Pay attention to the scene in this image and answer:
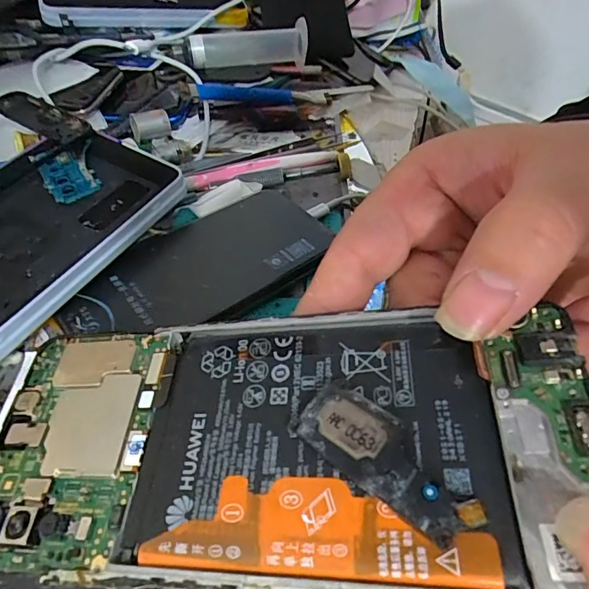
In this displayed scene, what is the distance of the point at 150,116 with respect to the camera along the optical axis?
31.8cm

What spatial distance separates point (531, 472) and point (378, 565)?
39mm

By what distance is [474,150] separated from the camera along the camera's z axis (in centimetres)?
14.8

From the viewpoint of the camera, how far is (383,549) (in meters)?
0.090

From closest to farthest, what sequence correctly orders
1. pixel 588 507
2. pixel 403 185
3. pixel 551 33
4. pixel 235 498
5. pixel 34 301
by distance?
pixel 588 507 → pixel 235 498 → pixel 403 185 → pixel 34 301 → pixel 551 33

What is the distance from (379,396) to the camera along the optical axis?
0.111 metres

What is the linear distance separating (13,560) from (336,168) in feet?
0.933

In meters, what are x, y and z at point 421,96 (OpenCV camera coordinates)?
(0.130, -0.204, 0.462)

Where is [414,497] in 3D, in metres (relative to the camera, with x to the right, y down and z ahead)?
(0.025, 0.042, 0.091)

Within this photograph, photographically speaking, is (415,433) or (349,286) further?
(349,286)

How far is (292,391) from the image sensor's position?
117 mm

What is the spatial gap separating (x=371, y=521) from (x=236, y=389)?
0.048 metres

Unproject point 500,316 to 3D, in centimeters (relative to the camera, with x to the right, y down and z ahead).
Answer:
(5.0, 0.5, 10.9)

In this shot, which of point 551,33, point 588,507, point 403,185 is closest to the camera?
point 588,507

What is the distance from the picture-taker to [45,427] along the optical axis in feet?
0.424

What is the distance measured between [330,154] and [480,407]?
0.908 feet

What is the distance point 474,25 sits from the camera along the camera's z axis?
901 millimetres

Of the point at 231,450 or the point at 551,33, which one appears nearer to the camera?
the point at 231,450

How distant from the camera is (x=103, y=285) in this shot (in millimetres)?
234

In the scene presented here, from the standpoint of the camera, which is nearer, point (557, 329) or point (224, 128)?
point (557, 329)

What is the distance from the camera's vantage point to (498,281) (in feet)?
0.360

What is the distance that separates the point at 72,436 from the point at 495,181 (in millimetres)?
150
